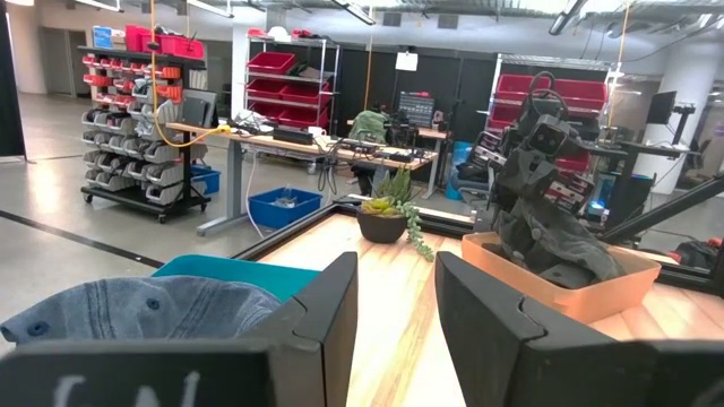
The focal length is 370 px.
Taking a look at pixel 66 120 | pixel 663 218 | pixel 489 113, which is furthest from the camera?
pixel 66 120

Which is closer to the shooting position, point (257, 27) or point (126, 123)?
point (126, 123)

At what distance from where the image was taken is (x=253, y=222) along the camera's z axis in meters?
3.013

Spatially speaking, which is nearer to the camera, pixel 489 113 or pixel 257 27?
pixel 489 113

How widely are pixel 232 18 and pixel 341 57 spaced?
1830mm

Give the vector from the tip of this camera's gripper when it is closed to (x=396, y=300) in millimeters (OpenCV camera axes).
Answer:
(32, 106, 381)

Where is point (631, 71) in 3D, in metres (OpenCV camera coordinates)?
(3.053, -1.551, 4.146)

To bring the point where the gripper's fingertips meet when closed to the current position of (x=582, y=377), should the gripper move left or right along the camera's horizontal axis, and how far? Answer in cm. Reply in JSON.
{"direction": "right", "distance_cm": 1.6}

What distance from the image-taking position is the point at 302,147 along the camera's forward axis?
2252 mm

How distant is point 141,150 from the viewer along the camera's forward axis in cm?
281.7

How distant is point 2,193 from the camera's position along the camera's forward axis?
3071mm

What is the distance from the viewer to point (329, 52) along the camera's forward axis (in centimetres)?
450.8

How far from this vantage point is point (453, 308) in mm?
87

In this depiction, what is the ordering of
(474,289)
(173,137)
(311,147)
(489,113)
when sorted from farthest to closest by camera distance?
(489,113)
(173,137)
(311,147)
(474,289)

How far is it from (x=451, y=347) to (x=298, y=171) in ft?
15.343

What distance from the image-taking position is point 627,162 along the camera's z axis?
3.234 meters

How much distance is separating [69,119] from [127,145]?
3.579 m

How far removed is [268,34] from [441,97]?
236.7cm

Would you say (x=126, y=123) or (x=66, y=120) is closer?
(x=126, y=123)

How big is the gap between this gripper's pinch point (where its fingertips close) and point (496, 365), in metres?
0.046

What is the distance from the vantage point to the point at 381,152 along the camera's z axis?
2.220 metres

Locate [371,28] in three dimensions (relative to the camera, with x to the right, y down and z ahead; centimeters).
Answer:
(8.7, -239.3, 489.1)

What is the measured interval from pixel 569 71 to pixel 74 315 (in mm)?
4445

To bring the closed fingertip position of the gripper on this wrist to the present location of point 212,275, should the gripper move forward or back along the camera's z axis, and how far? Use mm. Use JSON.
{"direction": "forward", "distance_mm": 294}

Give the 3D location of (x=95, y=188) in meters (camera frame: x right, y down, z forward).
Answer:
(-2.310, -0.162, 3.107)

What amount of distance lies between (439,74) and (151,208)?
10.879 feet

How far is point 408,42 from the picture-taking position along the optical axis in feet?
15.850
